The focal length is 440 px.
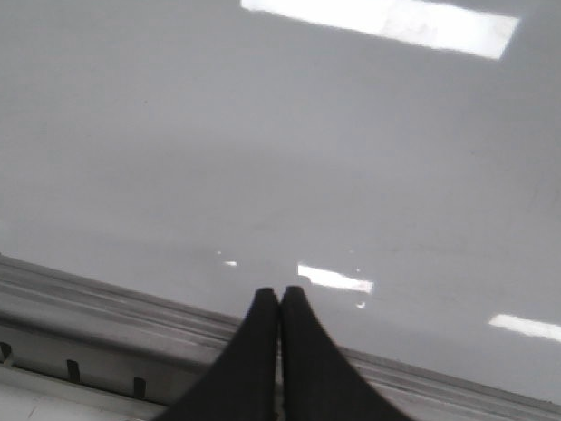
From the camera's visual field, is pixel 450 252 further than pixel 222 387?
Yes

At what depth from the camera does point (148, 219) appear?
0.165 metres

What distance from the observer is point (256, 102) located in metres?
0.166

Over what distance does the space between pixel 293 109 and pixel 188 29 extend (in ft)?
0.163

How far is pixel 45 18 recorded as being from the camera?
16.6 cm

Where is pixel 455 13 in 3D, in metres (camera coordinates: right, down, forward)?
(0.066, -0.074, 0.166)

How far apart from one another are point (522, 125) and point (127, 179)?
0.149 metres

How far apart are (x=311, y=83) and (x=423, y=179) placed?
0.181 ft

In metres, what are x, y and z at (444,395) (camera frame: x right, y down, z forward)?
(0.058, 0.065, 0.159)

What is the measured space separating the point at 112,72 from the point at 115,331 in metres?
0.094

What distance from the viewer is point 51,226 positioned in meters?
0.165

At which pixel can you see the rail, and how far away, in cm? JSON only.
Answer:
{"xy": [99, 308], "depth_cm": 16.1}

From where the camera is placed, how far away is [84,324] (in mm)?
158

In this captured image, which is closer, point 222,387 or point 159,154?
point 222,387

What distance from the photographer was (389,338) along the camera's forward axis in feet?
0.540

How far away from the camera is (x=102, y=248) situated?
0.165m

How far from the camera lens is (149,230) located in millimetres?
165
